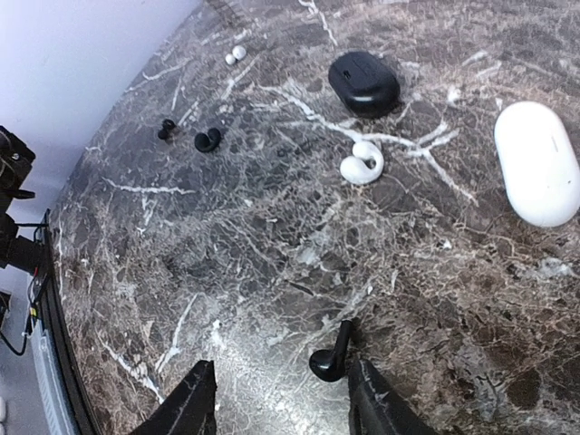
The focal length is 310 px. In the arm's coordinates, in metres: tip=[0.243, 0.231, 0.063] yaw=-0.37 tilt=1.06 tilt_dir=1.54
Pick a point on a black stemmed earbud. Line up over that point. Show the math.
Black stemmed earbud: pixel (327, 364)
Where the gripper would land: (334, 375)
Error right in the image ≈ -0.002 m
Error up in the image ≈ 0.006 m
Image right, in the arm's axes = (cos(yaw), sin(yaw)) = (cos(-0.37), sin(-0.37)) = (0.932, -0.362)
Image up, in the arm's axes = (-sin(yaw), cos(yaw)) = (0.362, 0.932)
Move = error right × image right + error up × image up = -0.002 × (0.932, -0.362) + 0.006 × (0.362, 0.932) = (0.000, 0.006) m
Target = tip + move = (0.243, 0.231) + (0.000, 0.006) = (0.243, 0.237) m
Distance to move = √(0.000² + 0.006²) = 0.006 m
Lined up before moving (within 0.02 m)? 0.006 < 0.02, so yes
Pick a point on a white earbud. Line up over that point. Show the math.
White earbud: pixel (355, 171)
Where the gripper would land: (334, 375)
Error right in the image ≈ 0.021 m
Error up in the image ≈ 0.106 m
Image right, in the arm's axes = (cos(yaw), sin(yaw)) = (cos(-0.37), sin(-0.37)) = (0.932, -0.362)
Image up, in the arm's axes = (-sin(yaw), cos(yaw)) = (0.362, 0.932)
Move = error right × image right + error up × image up = 0.021 × (0.932, -0.362) + 0.106 × (0.362, 0.932) = (0.058, 0.091) m
Target = tip + move = (0.243, 0.231) + (0.058, 0.091) = (0.301, 0.322) m
Distance to move = √(0.058² + 0.091²) = 0.108 m
Lined up before moving (within 0.02 m)? 0.108 ≥ 0.02, so no
